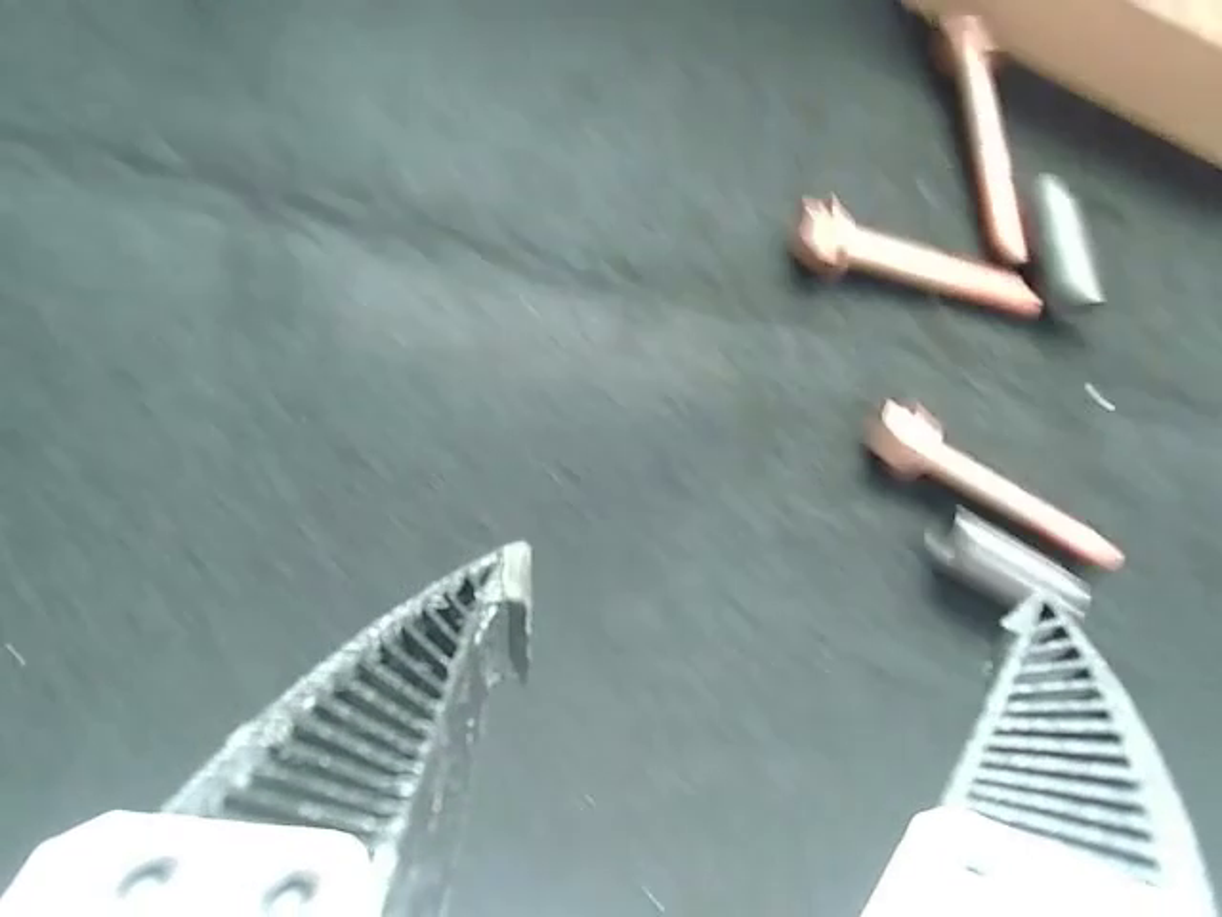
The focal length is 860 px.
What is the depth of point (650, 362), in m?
0.240
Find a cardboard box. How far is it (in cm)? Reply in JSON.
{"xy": [1142, 58], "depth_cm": 26.7}
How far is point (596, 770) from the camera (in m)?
0.218
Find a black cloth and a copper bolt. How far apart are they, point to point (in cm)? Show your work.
Black cloth: at (388, 287), depth ≈ 23.3 cm
Copper bolt: at (829, 243), depth ≈ 25.4 cm
Gap in the image plane ≈ 12.5 cm
Depth gap = 25.4 - 23.3 = 2.1 cm
Distance = sqrt(gap in the image plane^2 + depth gap^2) = sqrt(12.5^2 + 2.1^2) = 12.7 cm
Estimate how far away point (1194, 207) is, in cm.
28.5
